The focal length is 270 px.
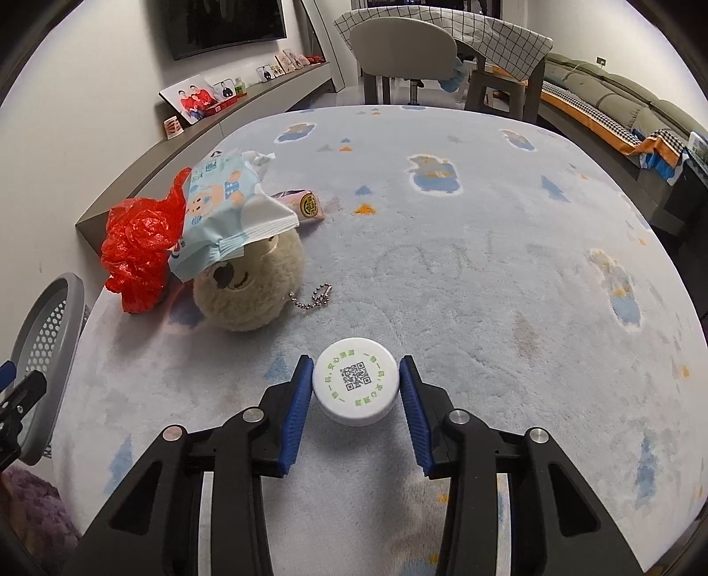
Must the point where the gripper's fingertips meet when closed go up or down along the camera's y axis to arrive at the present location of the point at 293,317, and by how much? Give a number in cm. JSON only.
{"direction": "up", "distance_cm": 2.8}

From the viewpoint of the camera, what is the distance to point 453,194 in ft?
0.750

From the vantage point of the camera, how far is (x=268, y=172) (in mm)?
278

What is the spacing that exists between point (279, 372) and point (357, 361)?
0.172 ft

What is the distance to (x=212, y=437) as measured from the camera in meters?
0.069

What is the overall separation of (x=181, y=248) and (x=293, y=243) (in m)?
0.064

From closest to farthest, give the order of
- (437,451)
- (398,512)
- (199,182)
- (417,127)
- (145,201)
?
(437,451)
(398,512)
(199,182)
(145,201)
(417,127)

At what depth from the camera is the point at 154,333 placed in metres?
0.163

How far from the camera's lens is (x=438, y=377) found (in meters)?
0.136

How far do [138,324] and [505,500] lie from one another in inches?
10.76

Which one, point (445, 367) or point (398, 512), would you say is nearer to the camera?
point (398, 512)

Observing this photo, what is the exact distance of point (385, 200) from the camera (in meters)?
0.226

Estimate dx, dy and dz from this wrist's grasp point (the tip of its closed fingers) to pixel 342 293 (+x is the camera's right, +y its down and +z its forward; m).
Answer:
(-0.010, -0.043, 0.043)

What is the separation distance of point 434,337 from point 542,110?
253.5cm

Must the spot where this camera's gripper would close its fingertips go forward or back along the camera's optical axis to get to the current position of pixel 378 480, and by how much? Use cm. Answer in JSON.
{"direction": "back", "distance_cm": 2.1}

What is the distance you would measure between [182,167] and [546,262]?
36.31 inches

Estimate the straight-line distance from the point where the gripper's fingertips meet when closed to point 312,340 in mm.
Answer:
39

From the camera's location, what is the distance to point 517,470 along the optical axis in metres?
0.060

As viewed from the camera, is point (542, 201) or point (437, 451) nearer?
point (437, 451)

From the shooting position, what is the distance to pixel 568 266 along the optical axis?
0.563 ft

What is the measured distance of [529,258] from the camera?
0.178m

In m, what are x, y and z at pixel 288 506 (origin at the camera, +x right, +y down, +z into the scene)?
(-0.033, 0.098, 0.102)

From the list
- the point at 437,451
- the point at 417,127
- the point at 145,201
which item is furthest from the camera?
the point at 417,127

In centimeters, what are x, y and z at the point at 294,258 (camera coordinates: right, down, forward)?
(-3.4, -2.5, 14.9)

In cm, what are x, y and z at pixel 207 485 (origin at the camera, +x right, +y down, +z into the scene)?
(-7.6, 9.3, 10.0)

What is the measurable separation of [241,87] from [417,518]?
1624 millimetres

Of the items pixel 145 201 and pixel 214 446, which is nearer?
pixel 214 446
